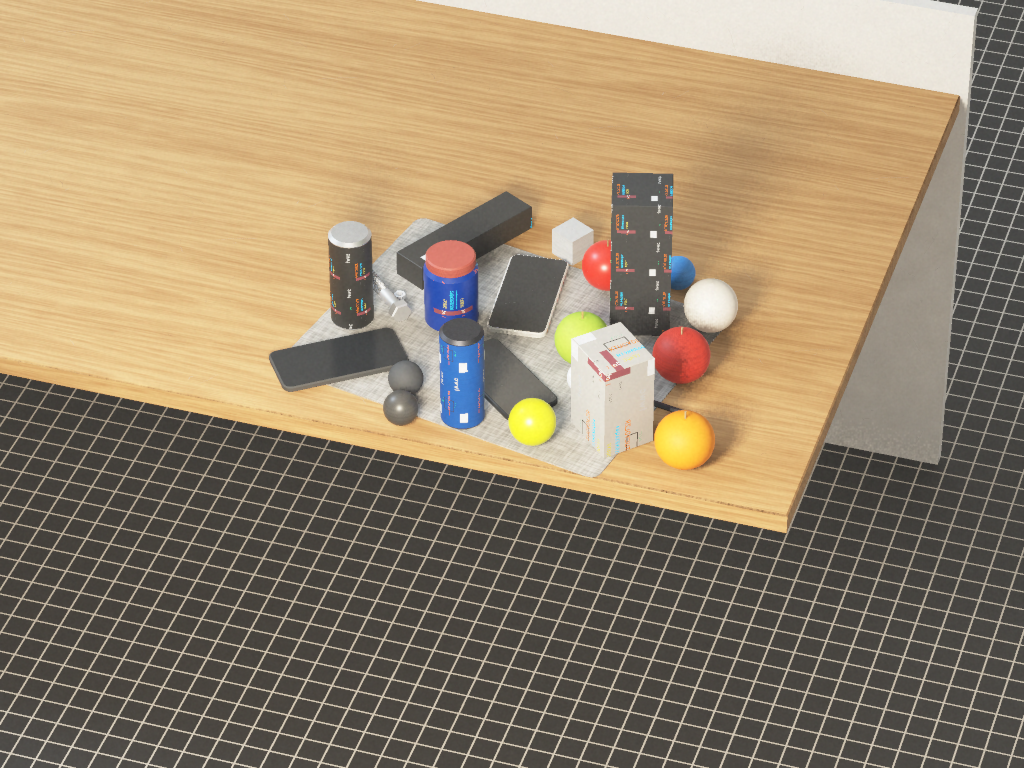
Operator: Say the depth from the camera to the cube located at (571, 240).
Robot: Approximately 16.5 feet.
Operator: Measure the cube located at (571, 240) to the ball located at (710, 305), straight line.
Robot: About 0.8 feet, straight-line.
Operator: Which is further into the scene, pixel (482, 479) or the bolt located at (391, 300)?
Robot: Farther: pixel (482, 479)
